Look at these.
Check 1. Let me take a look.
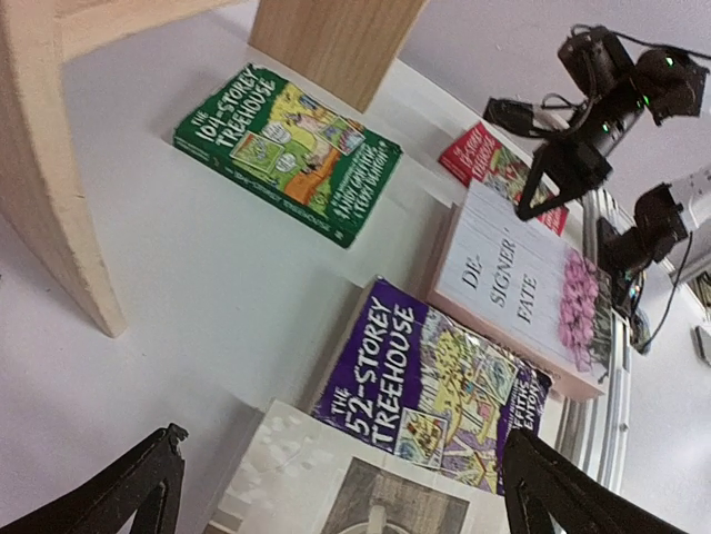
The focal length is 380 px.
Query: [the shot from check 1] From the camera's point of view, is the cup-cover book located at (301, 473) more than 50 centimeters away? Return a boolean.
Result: false
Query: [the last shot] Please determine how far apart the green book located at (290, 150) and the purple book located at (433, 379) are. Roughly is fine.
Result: Around 24 centimeters, point to point.
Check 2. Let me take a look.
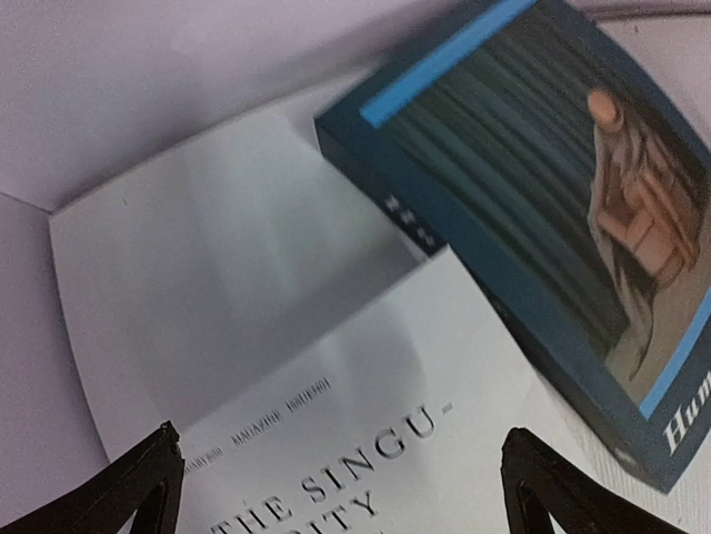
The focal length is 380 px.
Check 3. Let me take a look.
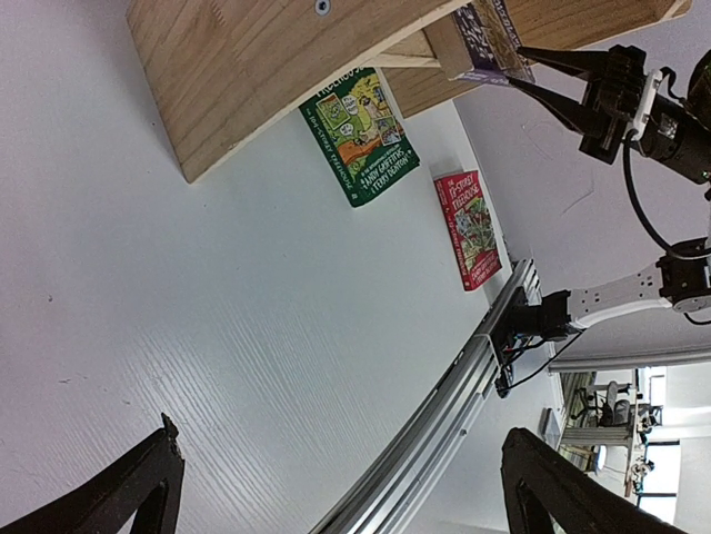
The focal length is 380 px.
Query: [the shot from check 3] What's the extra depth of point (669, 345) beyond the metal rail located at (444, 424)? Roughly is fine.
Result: Point (669, 345) sits 15 centimeters further back.
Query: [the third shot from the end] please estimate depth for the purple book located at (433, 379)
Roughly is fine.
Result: Maybe 28 centimeters.
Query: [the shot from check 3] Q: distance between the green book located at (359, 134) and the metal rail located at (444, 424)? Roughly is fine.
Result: It's about 42 centimeters.
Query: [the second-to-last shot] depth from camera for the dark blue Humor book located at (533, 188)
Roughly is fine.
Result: 15 centimeters.
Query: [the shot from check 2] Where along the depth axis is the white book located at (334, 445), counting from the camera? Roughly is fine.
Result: It's roughly 14 centimeters from the lens.
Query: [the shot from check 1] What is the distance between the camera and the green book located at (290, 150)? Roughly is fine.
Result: Its depth is about 34 centimeters.
